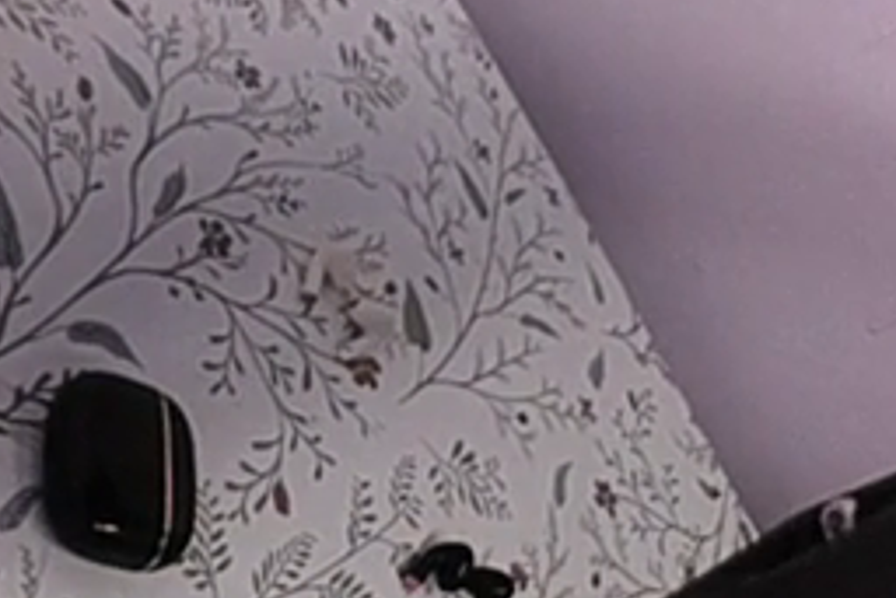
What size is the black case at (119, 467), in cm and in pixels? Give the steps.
Physical span ≈ 5.1 cm
Edge pixels: (119, 379), (119, 568)
Span in pixels = 568 - 379 = 189 px
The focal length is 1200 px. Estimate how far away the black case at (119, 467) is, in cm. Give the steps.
Depth = focal length · physical span / span in pixels = 1200 · 5.1 / 189 = 32.4 cm
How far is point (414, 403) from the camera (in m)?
0.457
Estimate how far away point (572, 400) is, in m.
0.565
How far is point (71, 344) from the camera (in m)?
0.326
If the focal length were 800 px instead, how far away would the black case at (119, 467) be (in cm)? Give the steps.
Depth = focal length · physical span / span in pixels = 800 · 5.1 / 189 = 21.6 cm
